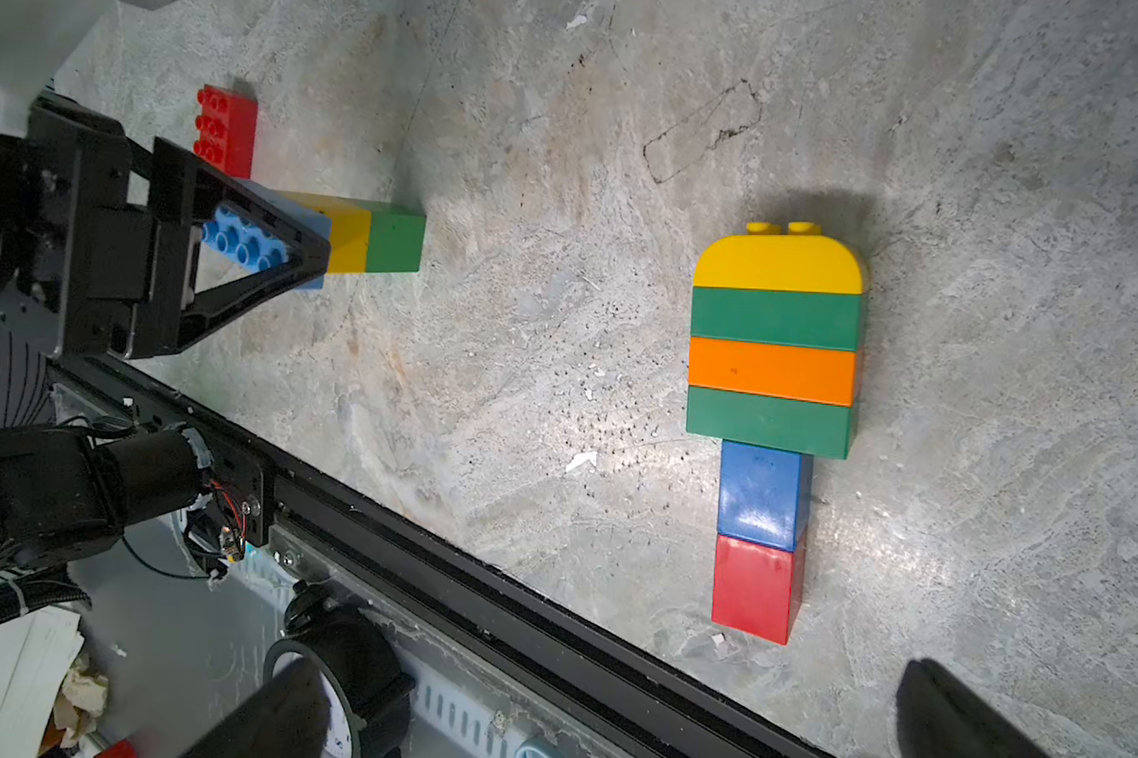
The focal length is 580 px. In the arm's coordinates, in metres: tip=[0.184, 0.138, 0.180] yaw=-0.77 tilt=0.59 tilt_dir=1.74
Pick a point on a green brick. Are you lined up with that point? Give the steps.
Green brick: at (796, 426)
Going straight down, the gripper lands at: (787, 464)
Gap right in the image ≈ 0.002 m
Gap up in the image ≈ 0.015 m
Image right, in the arm's axes = (cos(yaw), sin(yaw)) = (cos(-0.77), sin(-0.77)) = (0.718, -0.696)
Image up, in the arm's axes = (-sin(yaw), cos(yaw)) = (0.696, 0.718)
Move = gap right × image right + gap up × image up = 0.002 × (0.718, -0.696) + 0.015 × (0.696, 0.718) = (0.012, 0.009) m
New position = tip + move = (0.184, 0.138) + (0.012, 0.009) = (0.196, 0.147) m
Length of the move = √(0.012² + 0.009²) = 0.015 m
Lined up (within 0.02 m)? 0.015 < 0.02, so yes
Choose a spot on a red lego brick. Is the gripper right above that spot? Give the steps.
Red lego brick: at (756, 575)
Going straight down, the gripper lands at: (787, 464)
Gap right in the image ≈ -0.011 m
Gap up in the image ≈ -0.045 m
Image right, in the arm's axes = (cos(yaw), sin(yaw)) = (cos(-0.77), sin(-0.77)) = (0.718, -0.696)
Image up, in the arm's axes = (-sin(yaw), cos(yaw)) = (0.696, 0.718)
Move = gap right × image right + gap up × image up = -0.011 × (0.718, -0.696) + (-0.045) × (0.696, 0.718) = (-0.039, -0.025) m
New position = tip + move = (0.184, 0.138) + (-0.039, -0.025) = (0.145, 0.113) m
Length of the move = √((-0.039)² + (-0.025)²) = 0.046 m
Lined up (within 0.02 m)? 0.046 ≥ 0.02, so no
